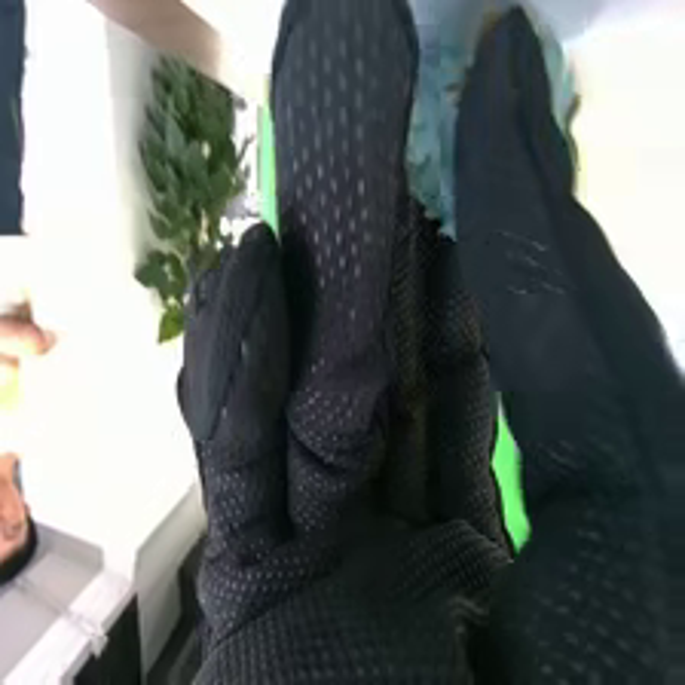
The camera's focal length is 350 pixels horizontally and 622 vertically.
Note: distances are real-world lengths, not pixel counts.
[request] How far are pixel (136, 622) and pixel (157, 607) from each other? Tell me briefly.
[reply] roughly 0.15 metres
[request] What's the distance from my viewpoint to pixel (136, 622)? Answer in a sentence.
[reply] It's about 2.70 metres away.
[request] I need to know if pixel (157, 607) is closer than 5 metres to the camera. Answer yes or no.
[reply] yes
